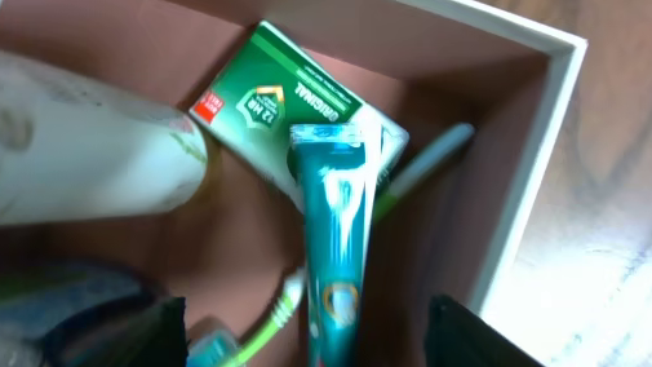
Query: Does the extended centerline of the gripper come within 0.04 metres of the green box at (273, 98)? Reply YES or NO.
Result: YES.
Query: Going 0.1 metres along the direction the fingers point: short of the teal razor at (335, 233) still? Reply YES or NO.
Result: NO.
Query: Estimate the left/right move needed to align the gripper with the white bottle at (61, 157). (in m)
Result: 0.057 metres left.
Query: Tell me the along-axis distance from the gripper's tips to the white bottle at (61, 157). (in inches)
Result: That'd be 0.9 inches.
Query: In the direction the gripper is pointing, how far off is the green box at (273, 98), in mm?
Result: Estimated 120 millimetres.
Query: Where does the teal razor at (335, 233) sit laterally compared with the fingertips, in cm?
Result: Around 1.5 centimetres right.
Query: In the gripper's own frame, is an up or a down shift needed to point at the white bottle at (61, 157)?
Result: It's up in the gripper's frame.
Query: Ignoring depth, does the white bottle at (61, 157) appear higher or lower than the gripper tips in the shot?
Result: The white bottle at (61, 157) is higher in the shot.
